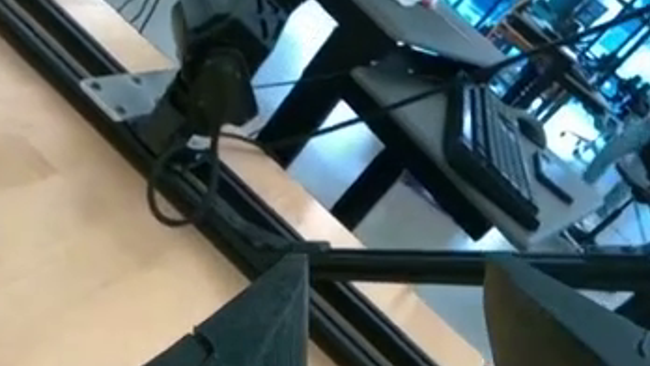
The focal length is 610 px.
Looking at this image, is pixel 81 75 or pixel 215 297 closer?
pixel 215 297

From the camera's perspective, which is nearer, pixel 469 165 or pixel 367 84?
pixel 469 165

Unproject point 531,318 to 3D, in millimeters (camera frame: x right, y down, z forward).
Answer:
(29, 19, 84)

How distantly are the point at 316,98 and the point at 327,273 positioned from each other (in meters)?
0.511

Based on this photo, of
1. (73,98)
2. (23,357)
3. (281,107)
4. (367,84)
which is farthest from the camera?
(281,107)

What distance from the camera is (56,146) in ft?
1.548

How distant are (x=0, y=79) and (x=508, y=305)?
505mm

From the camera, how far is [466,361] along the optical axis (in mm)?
601

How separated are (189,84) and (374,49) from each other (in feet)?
1.532

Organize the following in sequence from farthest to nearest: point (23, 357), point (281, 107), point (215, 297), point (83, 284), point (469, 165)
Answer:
1. point (281, 107)
2. point (469, 165)
3. point (215, 297)
4. point (83, 284)
5. point (23, 357)

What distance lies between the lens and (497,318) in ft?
0.315

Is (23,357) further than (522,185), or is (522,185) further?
(522,185)

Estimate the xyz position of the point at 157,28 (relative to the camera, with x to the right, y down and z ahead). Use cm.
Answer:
(-78.2, -72.3, 283.2)

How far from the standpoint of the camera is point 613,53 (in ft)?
13.640

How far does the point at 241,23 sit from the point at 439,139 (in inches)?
19.08

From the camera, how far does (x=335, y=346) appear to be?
19.09 inches

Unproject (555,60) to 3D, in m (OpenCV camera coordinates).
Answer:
(1.371, -0.726, 3.539)

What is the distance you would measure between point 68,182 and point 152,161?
75mm

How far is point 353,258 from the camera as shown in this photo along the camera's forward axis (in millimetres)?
459

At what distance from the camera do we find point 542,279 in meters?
0.093

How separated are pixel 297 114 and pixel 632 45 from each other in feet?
13.484

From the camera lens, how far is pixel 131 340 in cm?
38.4

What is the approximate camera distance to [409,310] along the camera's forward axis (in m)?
0.604
